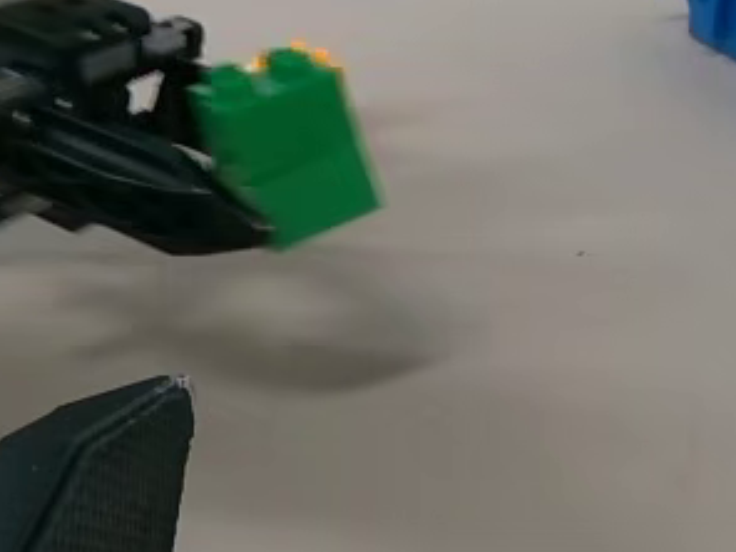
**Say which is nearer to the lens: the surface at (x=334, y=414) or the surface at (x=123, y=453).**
It looks like the surface at (x=123, y=453) is nearer.

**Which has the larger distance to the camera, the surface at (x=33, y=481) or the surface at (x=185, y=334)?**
The surface at (x=185, y=334) is further away.

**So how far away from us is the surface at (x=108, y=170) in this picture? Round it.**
Estimated at 0.27 m.

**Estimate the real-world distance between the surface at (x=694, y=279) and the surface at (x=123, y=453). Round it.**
0.27 m or so.

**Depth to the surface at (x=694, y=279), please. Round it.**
0.32 m from the camera.

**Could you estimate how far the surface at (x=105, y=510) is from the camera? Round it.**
I'd estimate 0.08 m.

